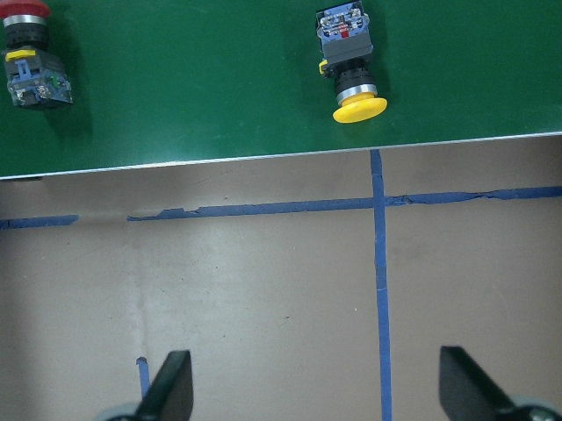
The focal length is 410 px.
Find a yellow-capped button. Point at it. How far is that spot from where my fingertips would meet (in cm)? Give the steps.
Where the fingertips would meet: pixel (313, 358), depth ≈ 16.0 cm
Yellow-capped button: pixel (360, 107), depth ≈ 28.0 cm
Ahead = object depth - fingertip depth = 28.0 - 16.0 = 12.0 cm
Right of the fingertips ≈ 4.1 cm
Down from the fingertips ≈ -13.0 cm
Straight-line distance = sqrt(ahead^2 + right^2 + down^2) = sqrt(12.0^2 + 4.1^2 + (-13.0)^2) = 18.2 cm
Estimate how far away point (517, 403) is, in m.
0.39
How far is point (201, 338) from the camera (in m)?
0.41
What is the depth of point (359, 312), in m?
0.40
